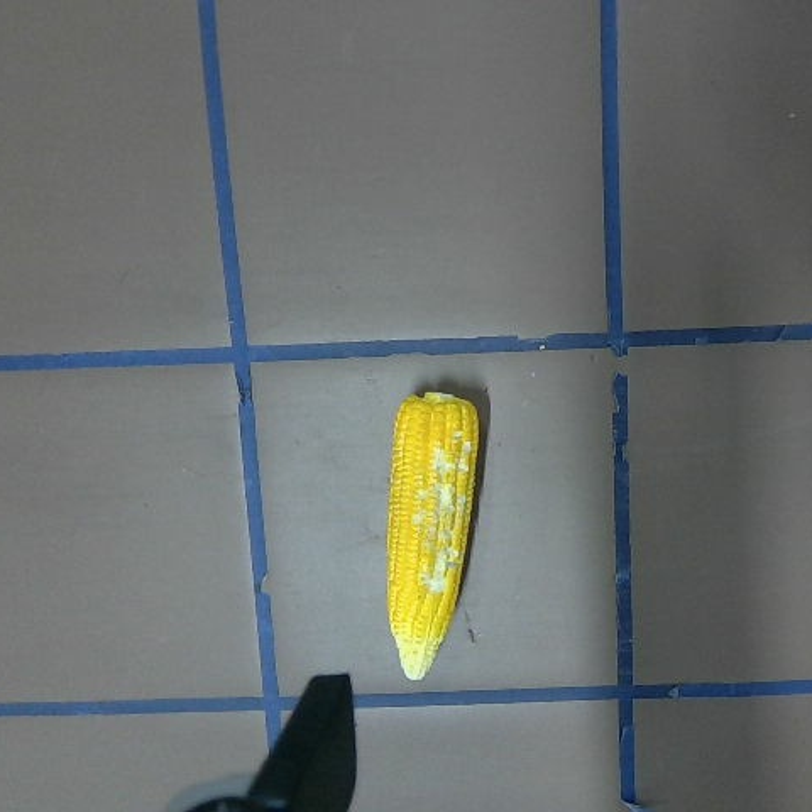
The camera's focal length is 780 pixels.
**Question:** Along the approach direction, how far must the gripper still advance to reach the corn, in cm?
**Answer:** 30.8 centimetres.

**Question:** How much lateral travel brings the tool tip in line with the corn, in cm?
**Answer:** 7.1 centimetres left.

